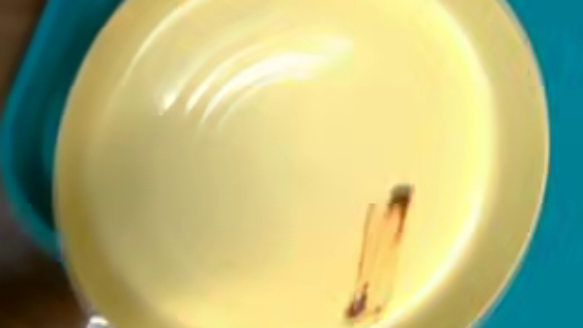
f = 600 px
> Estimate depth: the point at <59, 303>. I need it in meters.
0.241 meters
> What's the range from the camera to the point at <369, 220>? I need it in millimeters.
251 millimeters
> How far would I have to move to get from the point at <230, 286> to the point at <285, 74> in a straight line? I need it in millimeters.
88 millimeters
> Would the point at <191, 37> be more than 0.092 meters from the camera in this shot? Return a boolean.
true
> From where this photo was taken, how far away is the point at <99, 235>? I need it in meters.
0.218 meters
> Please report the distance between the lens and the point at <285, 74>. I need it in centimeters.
22.7 centimeters
